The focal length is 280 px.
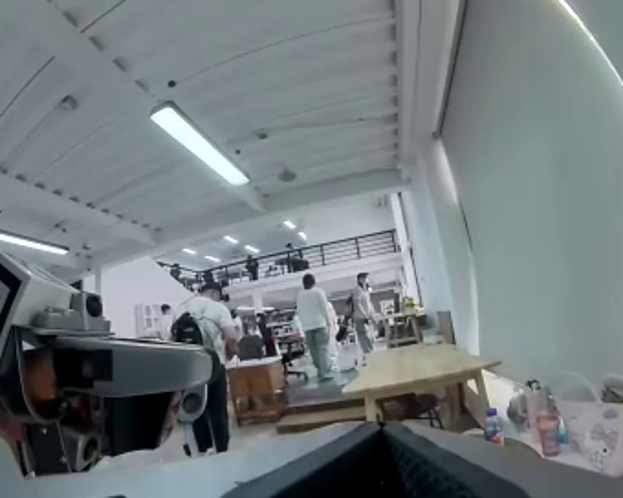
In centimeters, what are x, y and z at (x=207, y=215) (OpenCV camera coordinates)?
(-150.2, -50.1, 411.5)

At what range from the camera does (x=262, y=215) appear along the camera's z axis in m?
3.85

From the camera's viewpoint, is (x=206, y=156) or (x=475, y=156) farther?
(x=206, y=156)

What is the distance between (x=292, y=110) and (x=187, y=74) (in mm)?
896

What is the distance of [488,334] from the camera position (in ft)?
5.83

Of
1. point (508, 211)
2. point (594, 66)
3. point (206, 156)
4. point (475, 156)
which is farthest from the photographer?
point (206, 156)

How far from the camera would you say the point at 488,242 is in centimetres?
158.0

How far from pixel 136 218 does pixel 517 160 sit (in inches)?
177.15

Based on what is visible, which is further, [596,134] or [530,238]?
[530,238]

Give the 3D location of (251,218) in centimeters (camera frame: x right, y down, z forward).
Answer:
(-81.2, -41.4, 389.2)

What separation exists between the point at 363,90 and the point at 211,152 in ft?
4.41

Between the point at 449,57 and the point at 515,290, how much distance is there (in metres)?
1.51

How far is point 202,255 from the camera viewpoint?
16.801ft

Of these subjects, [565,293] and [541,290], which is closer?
[565,293]

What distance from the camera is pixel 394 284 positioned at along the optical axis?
4189 mm

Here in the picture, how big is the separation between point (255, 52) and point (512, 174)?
1810 mm

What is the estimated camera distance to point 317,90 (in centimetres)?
220.3

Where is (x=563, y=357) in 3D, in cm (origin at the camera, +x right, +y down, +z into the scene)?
(107.6, 45.7, 82.7)

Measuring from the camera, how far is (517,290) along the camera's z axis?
1.24 meters

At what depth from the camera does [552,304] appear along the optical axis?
90.5 cm

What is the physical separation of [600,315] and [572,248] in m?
0.28

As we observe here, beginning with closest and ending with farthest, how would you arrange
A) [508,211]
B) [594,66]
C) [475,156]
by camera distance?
[594,66], [508,211], [475,156]

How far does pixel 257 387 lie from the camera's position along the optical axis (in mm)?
3181
